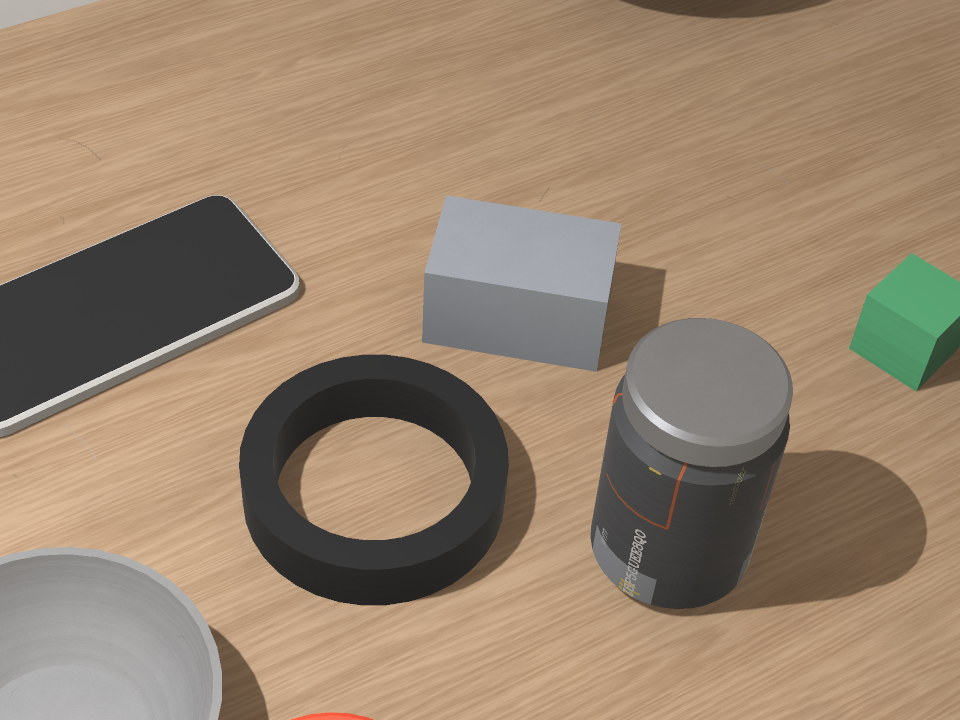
> Is it the jar at (690, 461) or the block at (910, 322) that's closer to the camera?
The jar.
> If I'm looking through this camera, how far away is the spot at pixel (176, 633)?
56.4cm.
> Quick one: the spot at pixel (465, 514) nearer the lens than the spot at pixel (44, 1)? Write 1 for yes and 0 for no.
1
> distance from the spot at pixel (466, 539) to the jar at (690, 461)?
9.8cm.
> Please report the distance between the lens and the spot at pixel (835, 159).
77.5cm.
> What's the camera depth reading for the spot at pixel (872, 311)?
67.6cm.
> Estimate how far the block at (910, 322) lies from the spot at pixel (872, 311) in the physical scene.
1.8cm.
> What's the depth to the spot at pixel (466, 539)?
59.6cm.
